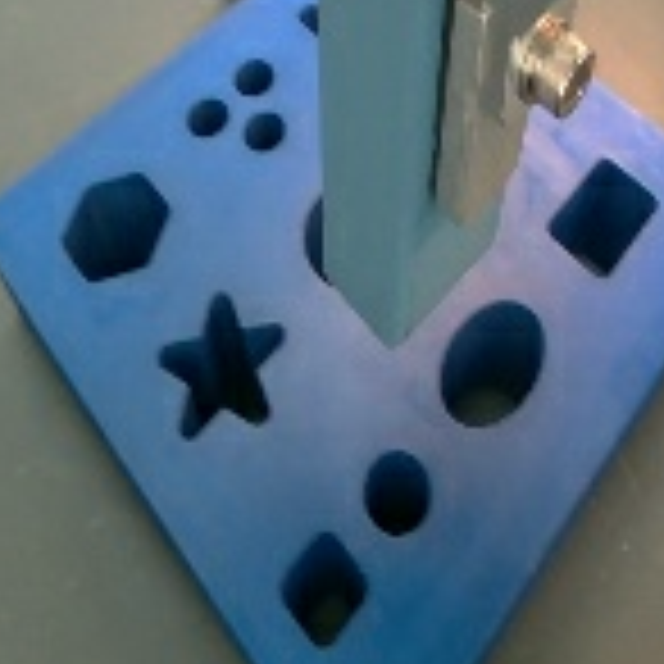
At what distance from the camera does the spot at pixel x=575, y=347 appear?
255 mm.
The spot at pixel x=270, y=525 closer than the spot at pixel x=34, y=115?
Yes.
Which of the spot at pixel x=498, y=529 and the spot at pixel x=179, y=34 is at the greater distance from the camera?
The spot at pixel x=179, y=34.
